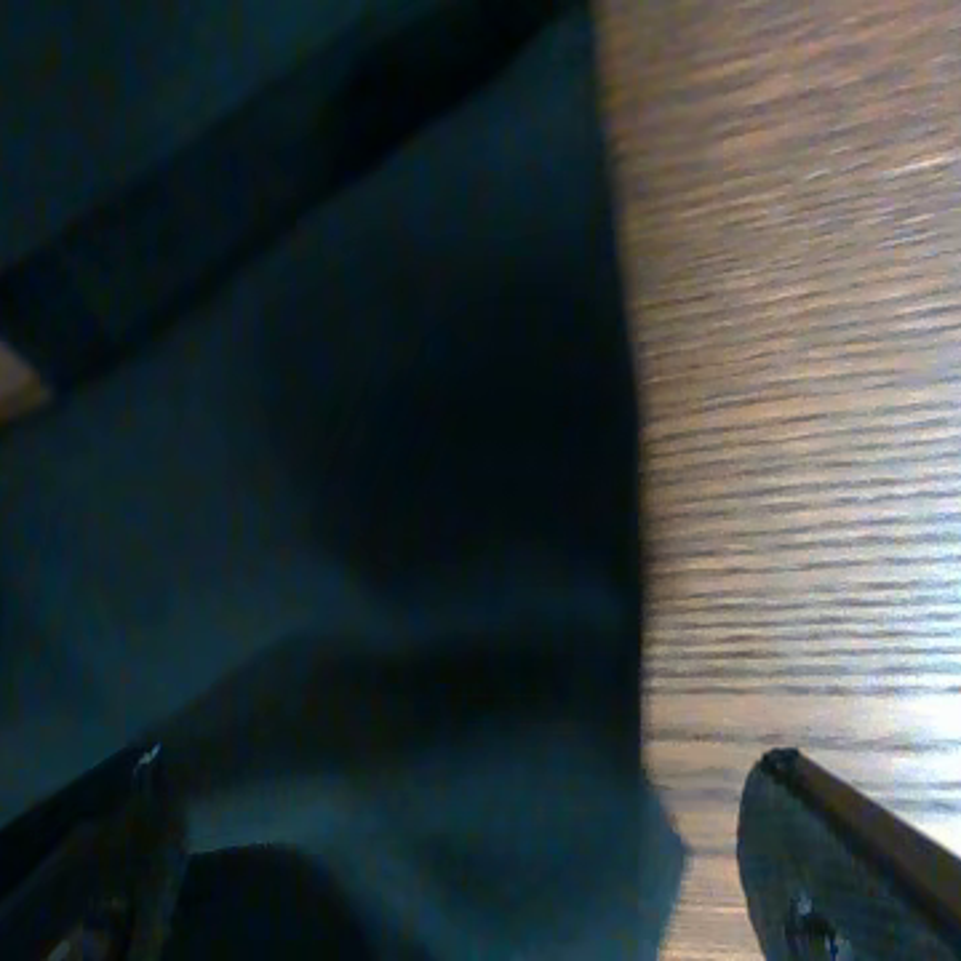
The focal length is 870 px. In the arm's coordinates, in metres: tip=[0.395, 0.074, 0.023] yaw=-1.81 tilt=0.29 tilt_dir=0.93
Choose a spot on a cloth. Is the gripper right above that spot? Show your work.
Cloth: pixel (292, 545)
Spot straight below the gripper: (517, 657)
Offset right in the picture ≈ -0.033 m
Offset up in the picture ≈ 0.014 m
Picture right, in the arm's axes = (cos(yaw), sin(yaw)) = (cos(-1.81), sin(-1.81)) = (-0.237, -0.972)
Picture up, in the arm's axes = (-sin(yaw), cos(yaw)) = (0.972, -0.237)
Move = offset right × picture right + offset up × picture up = -0.033 × (-0.237, -0.972) + 0.014 × (0.972, -0.237) = (0.021, 0.029) m
Target = tip + move = (0.395, 0.074) + (0.021, 0.029) = (0.416, 0.103) m
Length of the move = √(0.021² + 0.029²) = 0.036 m
Lined up (within 0.02 m)? 0.036 ≥ 0.02, so no
